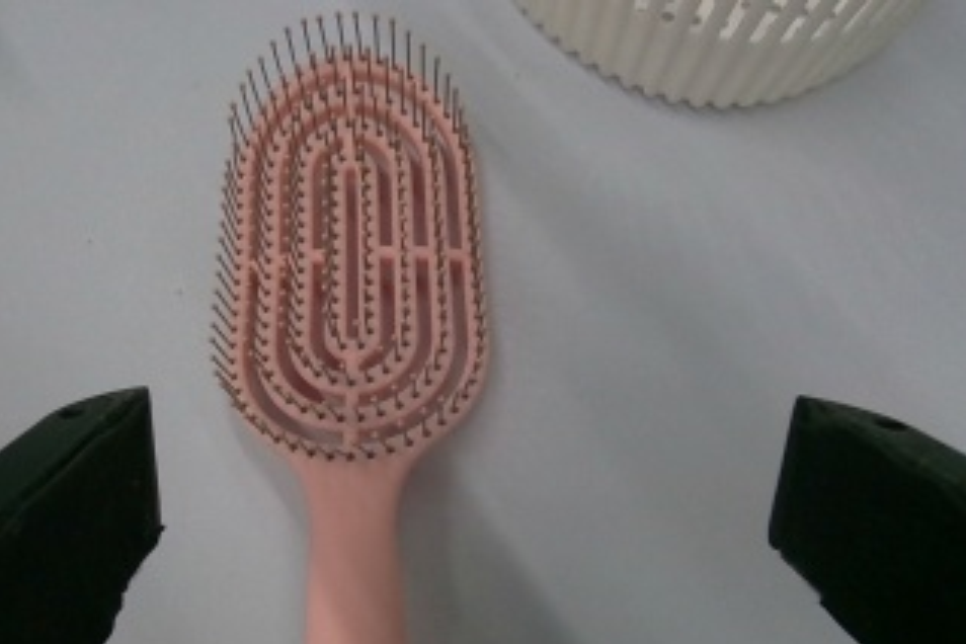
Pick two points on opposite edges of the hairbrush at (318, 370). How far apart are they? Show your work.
True size ≈ 7.3 cm
Opposite edges: (217, 370), (484, 370)
Size in the image = 484 - 217 = 267 px
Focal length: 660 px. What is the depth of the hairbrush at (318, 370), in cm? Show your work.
Distance = focal length × true size / size in the image = 660 × 7.3 / 267 = 18.0 cm
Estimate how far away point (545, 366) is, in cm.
18.3
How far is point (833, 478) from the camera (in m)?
0.080
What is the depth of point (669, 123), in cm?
20.4
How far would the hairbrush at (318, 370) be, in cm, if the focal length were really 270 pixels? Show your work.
Distance = focal length × true size / size in the image = 270 × 7.3 / 267 = 7.4 cm
